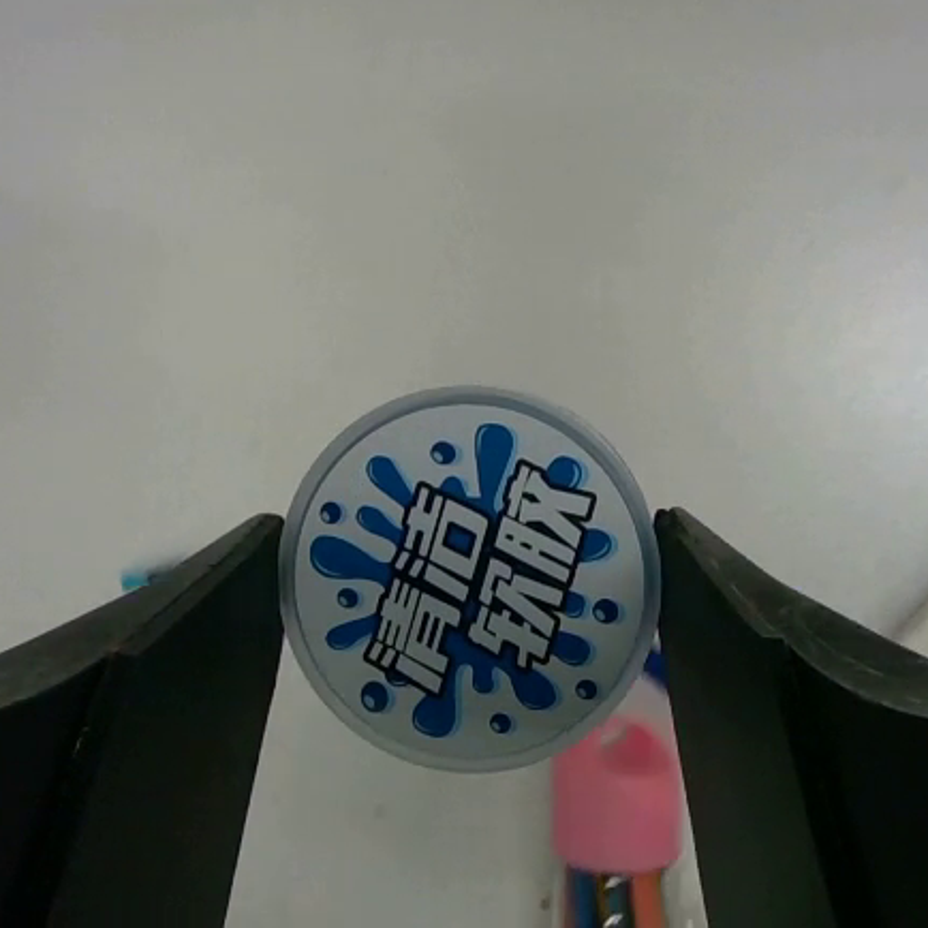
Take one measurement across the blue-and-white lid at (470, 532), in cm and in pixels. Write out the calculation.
True span ≈ 6.2 cm
Edges: (470, 388), (470, 768)
Span in pixels = 768 − 388 = 380 px
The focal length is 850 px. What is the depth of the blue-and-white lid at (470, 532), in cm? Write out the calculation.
Depth = focal length × true span / span in pixels = 850 × 6.2 / 380 = 13.9 cm
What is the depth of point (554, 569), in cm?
13.7
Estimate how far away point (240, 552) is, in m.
0.12
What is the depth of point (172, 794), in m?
0.09
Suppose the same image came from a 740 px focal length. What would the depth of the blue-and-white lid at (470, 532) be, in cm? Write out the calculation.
Depth = focal length × true span / span in pixels = 740 × 6.2 / 380 = 12.1 cm
